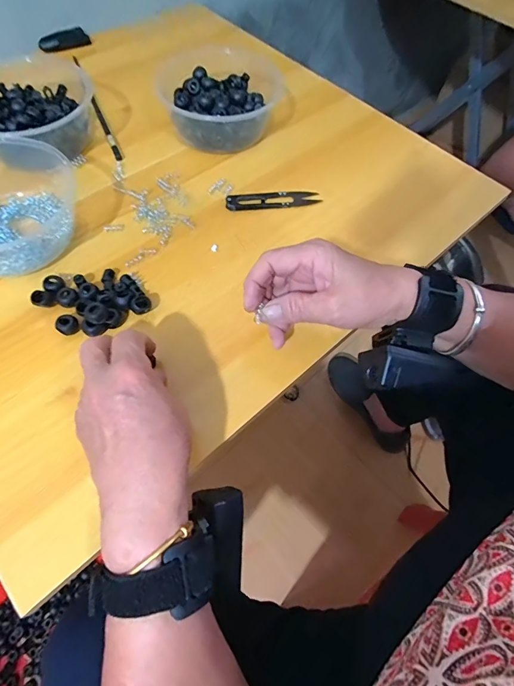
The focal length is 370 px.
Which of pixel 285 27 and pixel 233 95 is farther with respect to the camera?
pixel 285 27

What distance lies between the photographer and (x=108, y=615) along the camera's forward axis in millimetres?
194

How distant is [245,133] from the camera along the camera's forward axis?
0.404 m

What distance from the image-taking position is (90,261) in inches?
13.84

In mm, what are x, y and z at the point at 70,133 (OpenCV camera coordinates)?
(-202, -227, 404)

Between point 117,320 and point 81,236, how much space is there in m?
0.110

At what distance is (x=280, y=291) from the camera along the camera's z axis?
292 mm

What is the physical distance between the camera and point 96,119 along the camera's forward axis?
442 mm

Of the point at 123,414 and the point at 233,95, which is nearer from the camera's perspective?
the point at 123,414

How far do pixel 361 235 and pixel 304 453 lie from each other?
50.0 centimetres

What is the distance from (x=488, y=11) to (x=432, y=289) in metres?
0.674

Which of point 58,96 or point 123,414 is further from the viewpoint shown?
point 58,96

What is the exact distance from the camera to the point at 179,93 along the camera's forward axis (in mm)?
426

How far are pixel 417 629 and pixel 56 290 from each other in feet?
1.143

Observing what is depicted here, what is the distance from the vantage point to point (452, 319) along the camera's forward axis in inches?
10.31

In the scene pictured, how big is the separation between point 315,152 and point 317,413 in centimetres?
52.1

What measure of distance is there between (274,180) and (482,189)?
0.790 ft

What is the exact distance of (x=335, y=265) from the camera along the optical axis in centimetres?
25.0

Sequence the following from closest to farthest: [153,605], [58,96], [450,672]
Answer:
[450,672] < [153,605] < [58,96]

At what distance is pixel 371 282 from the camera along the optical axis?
248mm

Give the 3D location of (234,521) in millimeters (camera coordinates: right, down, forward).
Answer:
(-15, 120, 251)

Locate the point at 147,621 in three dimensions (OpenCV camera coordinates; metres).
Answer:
(-0.055, 0.140, 0.187)

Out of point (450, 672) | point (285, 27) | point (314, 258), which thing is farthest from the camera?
point (285, 27)
